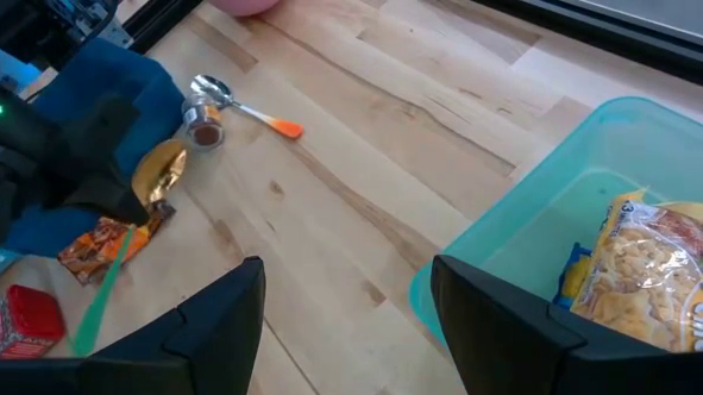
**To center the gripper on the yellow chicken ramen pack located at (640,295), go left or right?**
Right!

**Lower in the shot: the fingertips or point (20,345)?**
In the shot, point (20,345) appears lower than the fingertips.

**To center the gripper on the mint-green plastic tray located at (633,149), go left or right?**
Right!

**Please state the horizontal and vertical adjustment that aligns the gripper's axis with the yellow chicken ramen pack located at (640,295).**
It's 14.0 centimeters right and 4.4 centimeters down.

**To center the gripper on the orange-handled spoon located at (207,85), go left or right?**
Left!

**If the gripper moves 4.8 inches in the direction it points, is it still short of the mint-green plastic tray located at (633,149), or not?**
Yes.

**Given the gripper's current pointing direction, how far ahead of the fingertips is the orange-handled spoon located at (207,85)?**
37.8 centimeters forward.

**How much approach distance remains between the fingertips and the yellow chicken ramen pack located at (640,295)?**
Close to 6.0 centimeters.

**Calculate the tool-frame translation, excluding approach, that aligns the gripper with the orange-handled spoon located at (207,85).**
Go 14.3 centimeters left and 3.7 centimeters up.

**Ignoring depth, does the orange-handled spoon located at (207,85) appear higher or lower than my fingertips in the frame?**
The orange-handled spoon located at (207,85) is higher in the frame.

